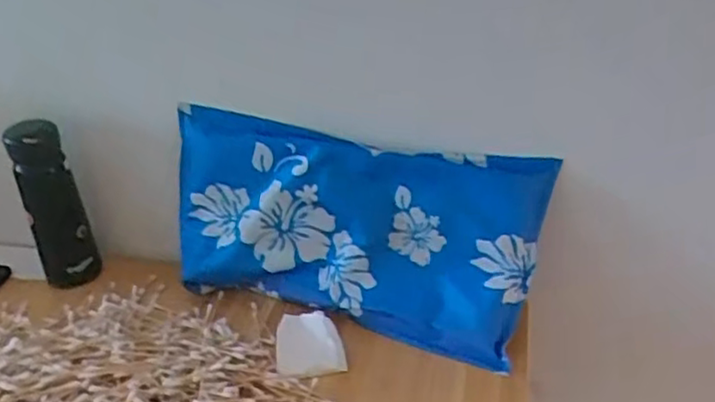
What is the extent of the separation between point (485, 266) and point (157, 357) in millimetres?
309

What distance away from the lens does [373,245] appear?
0.648 m

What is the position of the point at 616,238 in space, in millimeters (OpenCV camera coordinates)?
(255, 37, 670)

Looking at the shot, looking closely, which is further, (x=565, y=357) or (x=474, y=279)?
(x=565, y=357)

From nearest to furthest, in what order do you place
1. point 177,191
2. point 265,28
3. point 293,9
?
point 293,9 → point 265,28 → point 177,191

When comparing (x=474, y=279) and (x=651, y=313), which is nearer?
(x=474, y=279)

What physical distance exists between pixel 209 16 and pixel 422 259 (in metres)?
0.288

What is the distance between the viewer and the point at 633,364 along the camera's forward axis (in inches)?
29.80

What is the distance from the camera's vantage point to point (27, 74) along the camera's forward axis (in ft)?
2.348

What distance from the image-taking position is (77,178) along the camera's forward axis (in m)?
0.720

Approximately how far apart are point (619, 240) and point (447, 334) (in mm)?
201

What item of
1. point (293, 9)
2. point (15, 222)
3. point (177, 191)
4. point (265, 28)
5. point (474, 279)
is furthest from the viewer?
point (15, 222)

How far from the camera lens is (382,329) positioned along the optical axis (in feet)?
2.125

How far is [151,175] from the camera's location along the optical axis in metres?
0.698

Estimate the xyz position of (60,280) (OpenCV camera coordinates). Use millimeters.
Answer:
(-330, 89, 755)

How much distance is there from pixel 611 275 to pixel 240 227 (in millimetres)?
384

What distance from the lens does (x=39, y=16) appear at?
64.5cm

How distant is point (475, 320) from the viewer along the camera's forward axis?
617 mm

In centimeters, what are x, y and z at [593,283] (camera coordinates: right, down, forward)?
(24.9, 8.7, 71.5)

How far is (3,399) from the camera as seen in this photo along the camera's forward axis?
564 mm

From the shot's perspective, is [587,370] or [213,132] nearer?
[213,132]

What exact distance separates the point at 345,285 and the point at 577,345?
287 mm

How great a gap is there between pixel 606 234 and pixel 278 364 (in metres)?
0.340
